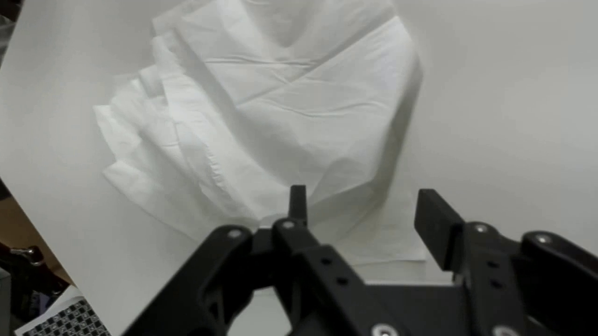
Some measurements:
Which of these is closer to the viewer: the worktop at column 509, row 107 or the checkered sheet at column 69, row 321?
worktop
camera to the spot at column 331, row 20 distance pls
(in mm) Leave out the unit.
281
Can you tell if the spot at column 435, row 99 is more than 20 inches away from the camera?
no
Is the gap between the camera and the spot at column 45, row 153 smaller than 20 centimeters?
no
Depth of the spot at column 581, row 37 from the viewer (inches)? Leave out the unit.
8.7
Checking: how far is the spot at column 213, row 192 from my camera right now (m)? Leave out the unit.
0.308
